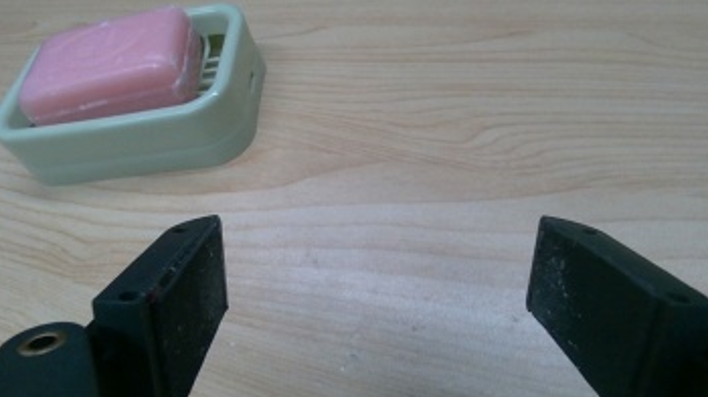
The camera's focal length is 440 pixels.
Input: Give the true size of the pink soap bar near (114, 67) along its longest axis.
[A] 1.7 cm
[B] 8.1 cm
[C] 3.8 cm
Output: B
